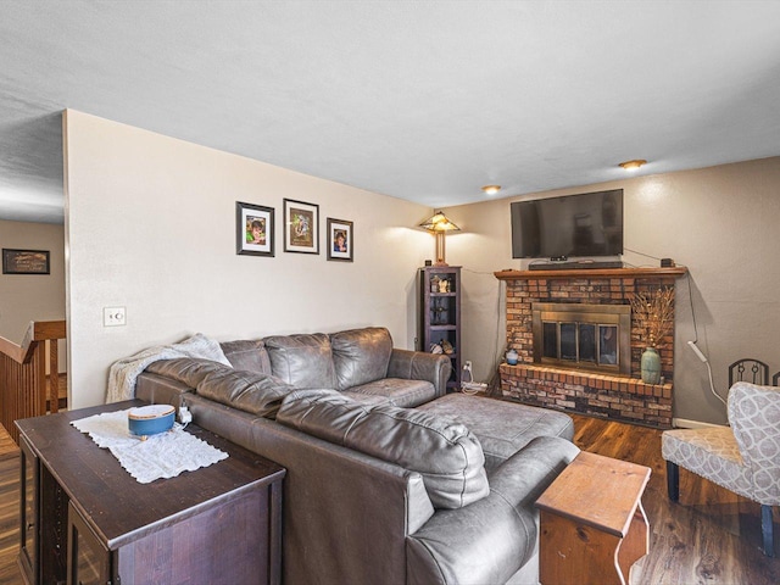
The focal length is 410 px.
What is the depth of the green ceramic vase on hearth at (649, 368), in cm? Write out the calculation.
Endpoints: (651, 347), (650, 384)
Physical size ~ 33.6 cm
Size in pixels = sqrt((651 - 650)**2 + (384 - 347)**2) = 37 px
Depth = focal length * physical size / size in pixels = 410 * 33.6 / 37 = 372.3 cm
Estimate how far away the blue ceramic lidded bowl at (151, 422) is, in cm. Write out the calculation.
Endpoints: (127, 421), (175, 421)
Physical size ~ 18.0 cm
Size in pixels = 175 - 127 = 48 px
Depth = focal length * physical size / size in pixels = 410 * 18.0 / 48 = 153.8 cm
